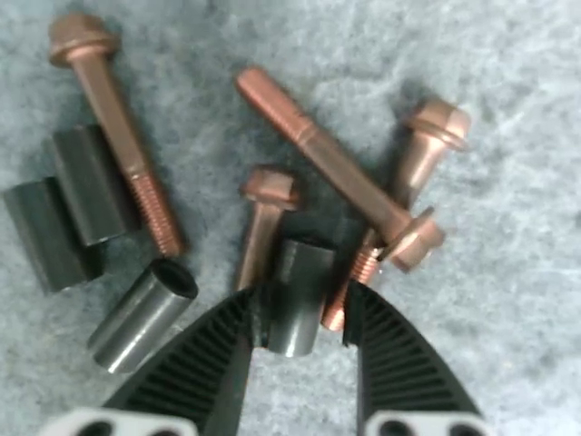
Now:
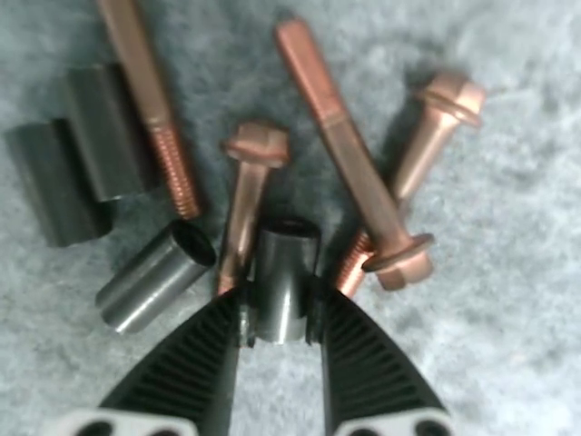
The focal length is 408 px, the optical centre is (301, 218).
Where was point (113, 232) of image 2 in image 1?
[103, 277]
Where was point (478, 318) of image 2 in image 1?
[461, 329]
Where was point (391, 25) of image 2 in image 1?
[332, 65]
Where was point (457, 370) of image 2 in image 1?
hidden
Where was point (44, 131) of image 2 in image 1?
[36, 188]
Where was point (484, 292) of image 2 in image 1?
[462, 302]
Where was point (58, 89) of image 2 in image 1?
[47, 151]
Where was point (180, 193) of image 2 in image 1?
[160, 233]
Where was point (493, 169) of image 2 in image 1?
[448, 179]
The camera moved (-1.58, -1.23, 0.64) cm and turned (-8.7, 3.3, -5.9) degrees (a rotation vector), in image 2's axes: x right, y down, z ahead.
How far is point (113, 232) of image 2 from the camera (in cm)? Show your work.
Match in image 1: (103, 277)
Lens distortion: small
Without the rotation = (103, 277) rotated by (8.7, -3.3, 5.9) degrees = (73, 193)
Shift in x = 73 - 113 = -40 px
Pixels from centre = 73 - 301 = -228 px
Depth = (focal length * move right - pixels from centre * move ahead) / shift = (408 * (-1.58) - (-228) * 0.64) / (-40) = (-644.64 - (-145.92)) / (-40) = -498.72 / (-40) = 12.5 cm
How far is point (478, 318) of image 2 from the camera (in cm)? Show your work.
Match in image 1: (461, 329)
Lens distortion: small
Without the rotation = (461, 329) rotated by (8.7, -3.3, 5.9) degrees = (422, 277)
Shift in x = 422 - 478 = -56 px
Pixels from centre = 422 - 301 = 121 px
Depth = (focal length * move right - pixels from centre * move ahead) / shift = (408 * (-1.58) - 121 * 0.64) / (-56) = (-644.64 - 77.44) / (-56) = -722.08 / (-56) = 12.9 cm
